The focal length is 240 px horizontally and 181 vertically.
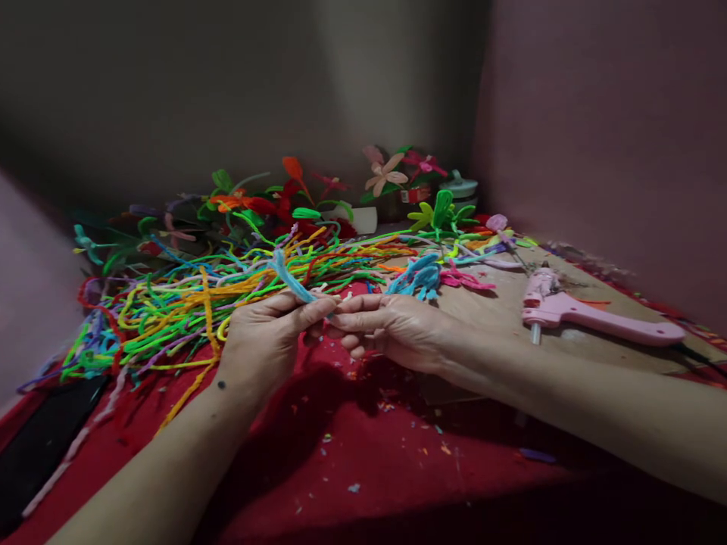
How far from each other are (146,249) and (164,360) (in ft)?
0.957

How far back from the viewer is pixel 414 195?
461mm

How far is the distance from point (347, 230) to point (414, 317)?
1.207 feet

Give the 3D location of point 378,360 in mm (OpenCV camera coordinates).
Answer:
(14, 128, 264)

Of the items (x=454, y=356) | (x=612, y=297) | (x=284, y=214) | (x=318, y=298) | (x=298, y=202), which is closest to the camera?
(x=454, y=356)

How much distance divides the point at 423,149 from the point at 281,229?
359 millimetres

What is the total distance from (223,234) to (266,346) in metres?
0.400

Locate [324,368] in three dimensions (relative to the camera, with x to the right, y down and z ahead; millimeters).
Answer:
(-44, 140, 261)

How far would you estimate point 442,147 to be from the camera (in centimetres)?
50.0

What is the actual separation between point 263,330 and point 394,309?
10.5 centimetres

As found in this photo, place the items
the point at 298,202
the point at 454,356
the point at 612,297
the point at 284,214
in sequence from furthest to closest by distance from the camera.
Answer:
1. the point at 298,202
2. the point at 284,214
3. the point at 612,297
4. the point at 454,356

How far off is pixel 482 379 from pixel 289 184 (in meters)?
0.469

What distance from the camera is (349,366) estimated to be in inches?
10.29

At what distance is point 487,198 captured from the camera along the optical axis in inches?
17.99

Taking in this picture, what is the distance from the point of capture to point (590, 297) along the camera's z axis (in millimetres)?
299

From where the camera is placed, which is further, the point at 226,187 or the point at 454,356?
the point at 226,187

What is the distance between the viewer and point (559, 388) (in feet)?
0.526

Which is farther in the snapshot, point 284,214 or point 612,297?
point 284,214

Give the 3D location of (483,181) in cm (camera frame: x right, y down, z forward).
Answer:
(21.3, -21.8, 45.2)

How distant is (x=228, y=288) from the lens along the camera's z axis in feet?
1.136

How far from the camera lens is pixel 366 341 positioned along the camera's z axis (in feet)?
0.737

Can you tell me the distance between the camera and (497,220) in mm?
426

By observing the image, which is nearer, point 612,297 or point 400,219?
point 612,297
